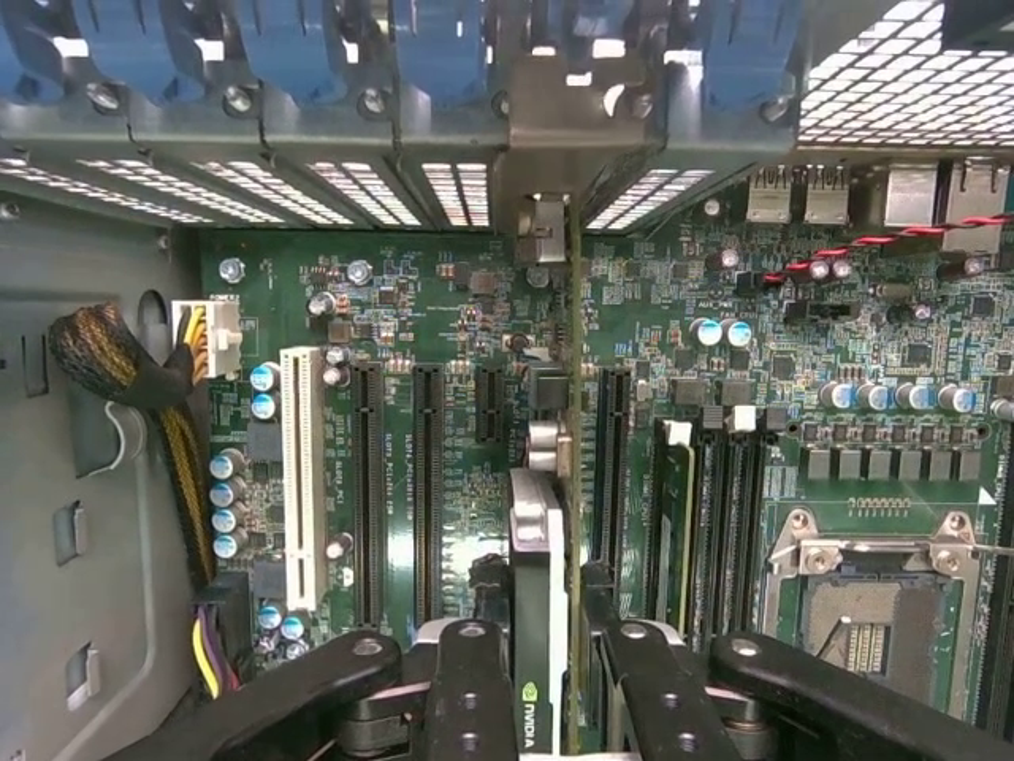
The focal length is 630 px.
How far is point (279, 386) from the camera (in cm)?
20.4
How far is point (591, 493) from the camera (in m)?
0.213
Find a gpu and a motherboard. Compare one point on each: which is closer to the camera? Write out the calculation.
Gpu: at (541, 587), depth ≈ 12.4 cm
Motherboard: at (792, 333), depth ≈ 20.8 cm
Comparison: 12.4 < 20.8
Closer: gpu
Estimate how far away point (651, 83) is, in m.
0.093
